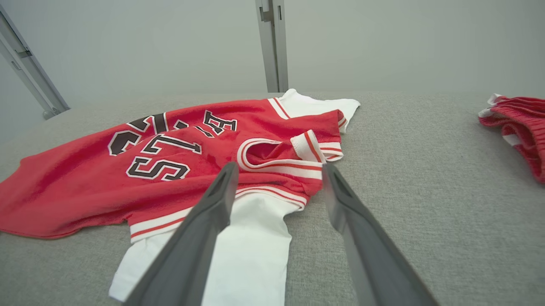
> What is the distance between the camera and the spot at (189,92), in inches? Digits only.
31.4
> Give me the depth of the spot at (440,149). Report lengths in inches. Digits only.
9.3
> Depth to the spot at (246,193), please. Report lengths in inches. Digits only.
7.6
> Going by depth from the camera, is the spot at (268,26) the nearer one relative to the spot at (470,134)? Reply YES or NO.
NO
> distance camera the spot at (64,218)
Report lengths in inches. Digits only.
8.1
